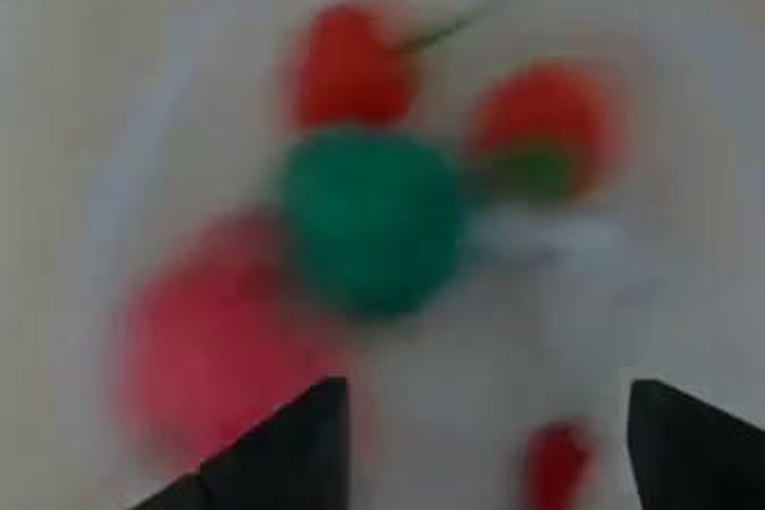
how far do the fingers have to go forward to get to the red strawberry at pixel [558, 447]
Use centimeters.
It's 8.5 cm.

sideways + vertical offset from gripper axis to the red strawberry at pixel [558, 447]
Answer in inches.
You'd move 1.1 in right and 2.3 in down.

